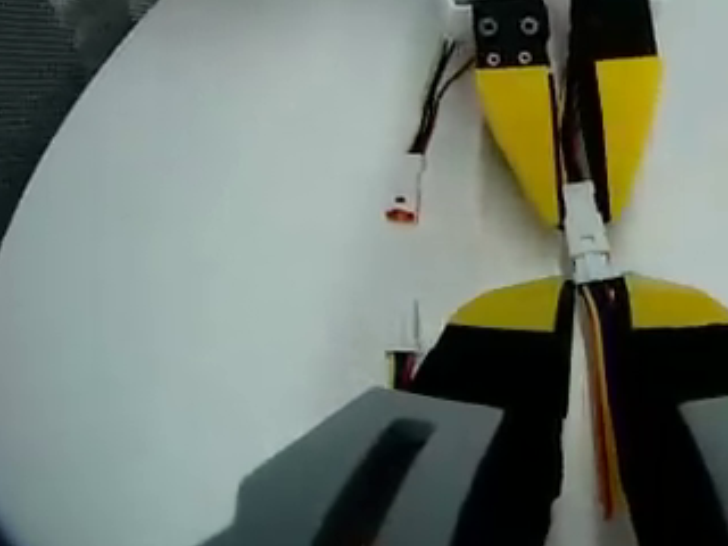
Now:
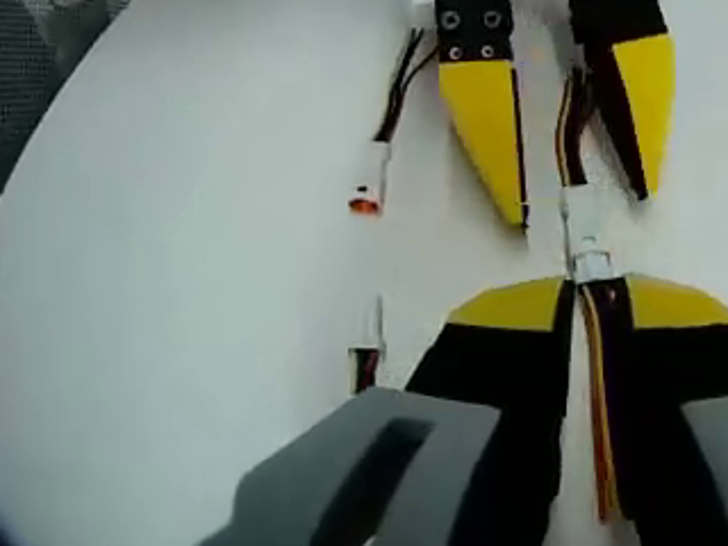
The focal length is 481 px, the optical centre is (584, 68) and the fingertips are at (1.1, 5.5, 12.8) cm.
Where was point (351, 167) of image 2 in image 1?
[384, 175]
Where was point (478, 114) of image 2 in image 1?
[516, 120]
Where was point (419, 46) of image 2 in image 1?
[452, 59]
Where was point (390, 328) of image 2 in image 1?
[424, 331]
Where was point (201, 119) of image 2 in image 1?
[231, 121]
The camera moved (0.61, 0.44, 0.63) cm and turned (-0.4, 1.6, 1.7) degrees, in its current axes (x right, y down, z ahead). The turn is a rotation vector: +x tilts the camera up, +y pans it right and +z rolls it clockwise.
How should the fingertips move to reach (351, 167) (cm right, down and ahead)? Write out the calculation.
In image 1: (384, 175)
Lens distortion: too large to triangulate
Depth by eye ≈ 14.9 cm
Right of the camera ≈ -8.0 cm
Down from the camera ≈ 3.4 cm
Offset = (right, down, depth) − fingertips = (-8.0, 3.4, 14.9) − (1.1, 5.5, 12.8) = (-9.1, -2.1, 2.1) cm
Would the fingertips close on that exact spot? no
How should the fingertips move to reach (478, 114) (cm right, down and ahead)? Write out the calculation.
In image 1: (516, 120)
Lens distortion: small
Corrected for the turn = (516, 120) rotated by (0.4, -1.6, -1.7) degrees = (504, 119)
Parallax in x = 504 − 478 = 26 px
Pixels from centre = 504 − 584 = -80 px
Depth = (focal length × move right − pixels from centre × move ahead) / parallax = (481 × 0.61 − (-80) × 0.63) / 26 = (293.41 − (-50.4)) / 26 = 343.81 / 26 = 13.2 cm
Right of the camera = (x − centre x) × depth / focal length = (478 − 584) × 13.2 / 481 = -2.9 cm
Down from the camera = (y − centre y) × depth / focal length = (114 − 68) × 13.2 / 481 = 1.3 cm
Offset = (right, down, depth) − fingertips = (-2.9, 1.3, 13.2) − (1.1, 5.5, 12.8) = (-4.0, -4.2, 0.4) cm
Would the fingertips close on that exact spot? no
